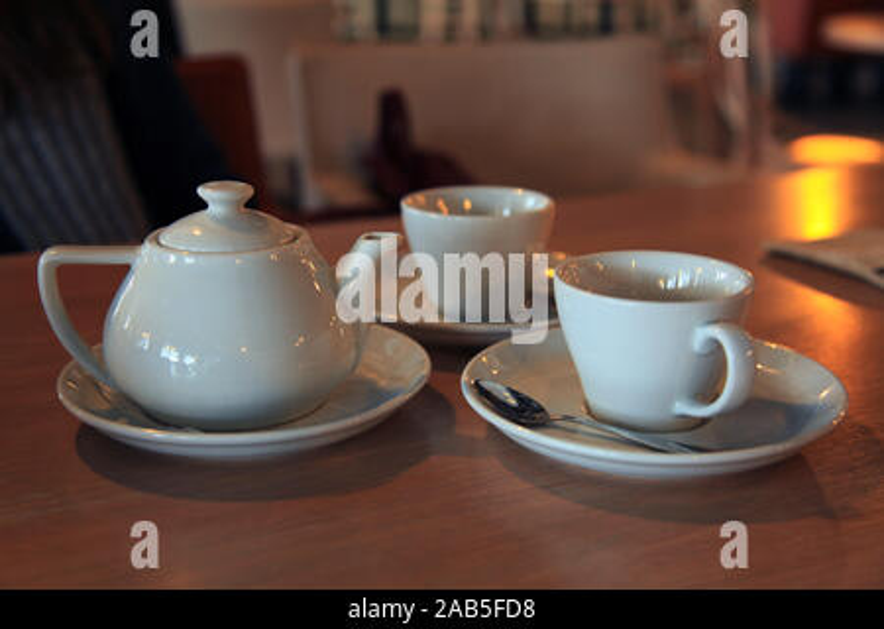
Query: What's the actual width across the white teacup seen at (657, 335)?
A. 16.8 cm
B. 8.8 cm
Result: B
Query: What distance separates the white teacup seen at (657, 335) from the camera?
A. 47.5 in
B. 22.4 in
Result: B
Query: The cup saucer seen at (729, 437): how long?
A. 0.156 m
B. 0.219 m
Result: A
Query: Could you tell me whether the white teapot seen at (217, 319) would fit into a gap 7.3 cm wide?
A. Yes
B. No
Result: B
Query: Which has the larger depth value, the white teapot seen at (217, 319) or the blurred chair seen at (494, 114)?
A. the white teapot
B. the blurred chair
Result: B
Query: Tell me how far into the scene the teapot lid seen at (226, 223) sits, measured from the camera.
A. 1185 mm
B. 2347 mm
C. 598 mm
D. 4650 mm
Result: C
